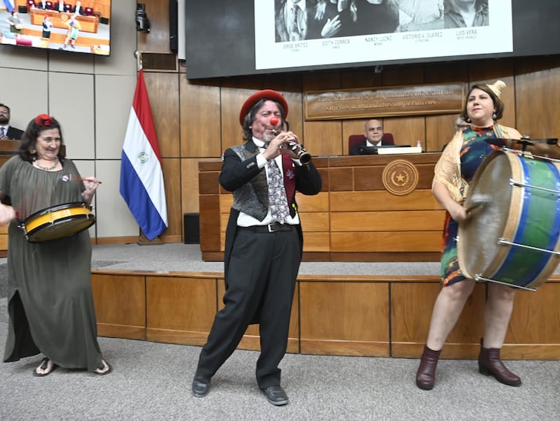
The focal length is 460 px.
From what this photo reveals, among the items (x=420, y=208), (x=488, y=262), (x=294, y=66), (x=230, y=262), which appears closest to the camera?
(x=488, y=262)

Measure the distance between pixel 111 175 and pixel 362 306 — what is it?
4270 millimetres

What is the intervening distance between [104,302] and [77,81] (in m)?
3.68

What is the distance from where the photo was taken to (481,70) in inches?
215

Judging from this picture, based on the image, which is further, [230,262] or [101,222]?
[101,222]

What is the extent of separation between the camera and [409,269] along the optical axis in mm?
3149

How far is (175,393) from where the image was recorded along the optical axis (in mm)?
2108

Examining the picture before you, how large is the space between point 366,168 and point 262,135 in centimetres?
171

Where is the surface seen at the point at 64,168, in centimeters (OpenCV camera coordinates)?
(-114, -22, 243)

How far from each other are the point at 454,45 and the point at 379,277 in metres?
3.58

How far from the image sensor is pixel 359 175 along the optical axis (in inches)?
140

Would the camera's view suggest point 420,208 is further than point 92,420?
Yes

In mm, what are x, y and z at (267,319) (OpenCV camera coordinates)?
(-54, 476, 2013)

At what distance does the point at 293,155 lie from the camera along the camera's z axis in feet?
5.89

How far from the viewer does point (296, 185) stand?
207 centimetres

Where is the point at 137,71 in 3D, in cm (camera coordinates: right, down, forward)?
(-181, -178, 586)

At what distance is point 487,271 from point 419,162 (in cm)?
188

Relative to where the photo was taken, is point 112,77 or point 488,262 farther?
point 112,77

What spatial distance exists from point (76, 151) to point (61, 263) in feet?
12.3

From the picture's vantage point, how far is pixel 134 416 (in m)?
1.86

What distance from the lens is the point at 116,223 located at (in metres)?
5.89

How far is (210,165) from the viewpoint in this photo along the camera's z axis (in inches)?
148

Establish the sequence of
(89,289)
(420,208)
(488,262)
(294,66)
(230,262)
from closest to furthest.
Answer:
(488,262), (230,262), (89,289), (420,208), (294,66)
